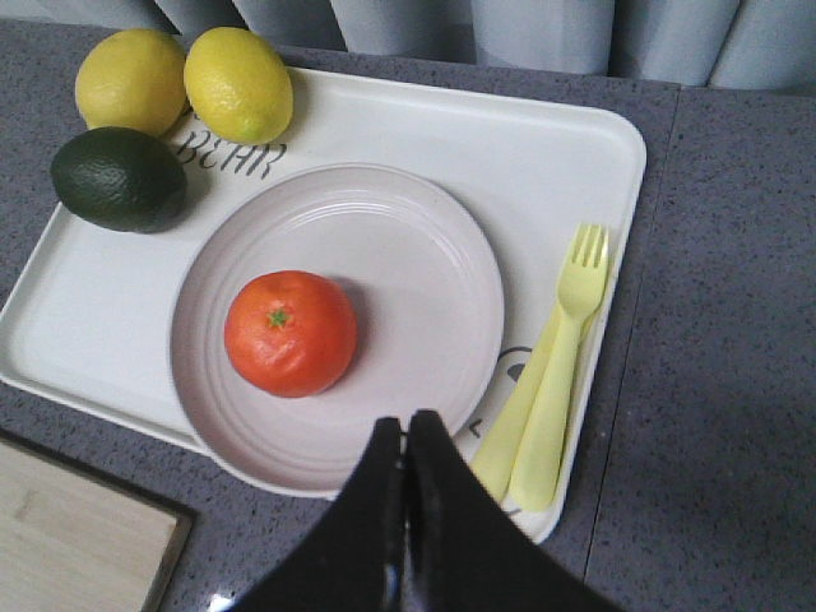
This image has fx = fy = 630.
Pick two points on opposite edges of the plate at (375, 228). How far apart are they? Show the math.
Real size ≈ 19.8 cm
Edges: (181, 401), (489, 244)
Size in pixels = √((489 - 181)² + (401 - 244)²) = 346 px
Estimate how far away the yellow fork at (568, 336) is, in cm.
34.3
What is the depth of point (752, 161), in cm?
36.8
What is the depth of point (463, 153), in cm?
40.6
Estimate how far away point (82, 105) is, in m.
0.426
